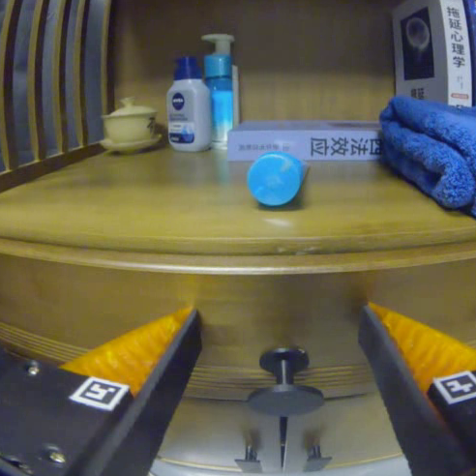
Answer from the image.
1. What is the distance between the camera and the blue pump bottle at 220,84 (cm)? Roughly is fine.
39 cm
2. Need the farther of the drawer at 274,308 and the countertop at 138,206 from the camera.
the countertop
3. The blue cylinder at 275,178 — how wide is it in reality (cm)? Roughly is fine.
3 cm
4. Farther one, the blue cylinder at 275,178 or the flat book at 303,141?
the flat book
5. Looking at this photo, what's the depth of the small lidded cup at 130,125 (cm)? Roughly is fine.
37 cm
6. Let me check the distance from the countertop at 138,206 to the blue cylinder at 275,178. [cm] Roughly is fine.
9 cm
